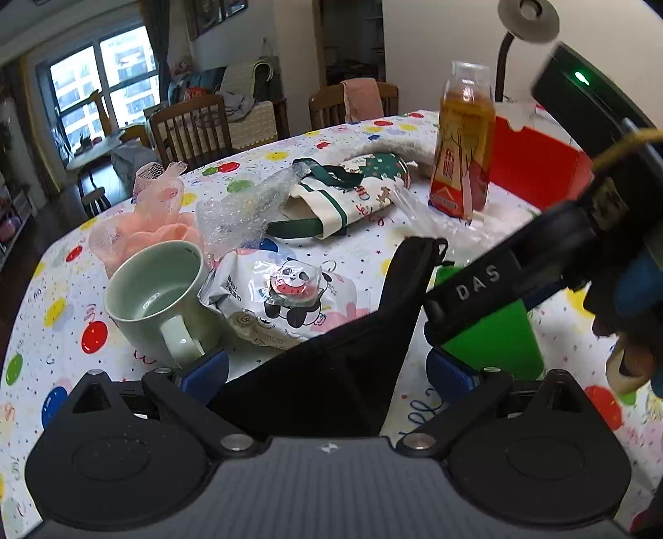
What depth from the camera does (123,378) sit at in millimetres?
212

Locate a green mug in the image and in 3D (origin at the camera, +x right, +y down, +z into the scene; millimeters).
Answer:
(157, 290), at (-144, 14, 233)

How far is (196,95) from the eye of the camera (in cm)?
239.8

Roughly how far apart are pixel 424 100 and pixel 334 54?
326.8cm

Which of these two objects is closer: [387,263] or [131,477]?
[131,477]

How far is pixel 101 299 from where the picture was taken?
285 mm

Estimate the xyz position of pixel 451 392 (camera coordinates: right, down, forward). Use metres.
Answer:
(0.046, 0.044, 0.104)

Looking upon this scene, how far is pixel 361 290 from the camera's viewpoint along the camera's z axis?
0.268 metres

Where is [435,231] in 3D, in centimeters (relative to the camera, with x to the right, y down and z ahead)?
(10.6, -4.3, 29.3)

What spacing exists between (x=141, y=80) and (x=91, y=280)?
4.442 metres

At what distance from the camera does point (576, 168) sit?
27.1 cm

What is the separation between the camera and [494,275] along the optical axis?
121 millimetres

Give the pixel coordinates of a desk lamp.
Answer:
[526, 20]

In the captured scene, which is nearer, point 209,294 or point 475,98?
point 209,294

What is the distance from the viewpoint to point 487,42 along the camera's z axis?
0.674m

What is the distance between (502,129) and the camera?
34.8cm

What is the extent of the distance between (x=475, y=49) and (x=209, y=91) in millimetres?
2415

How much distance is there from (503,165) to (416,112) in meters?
0.426

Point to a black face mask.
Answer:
(343, 356)
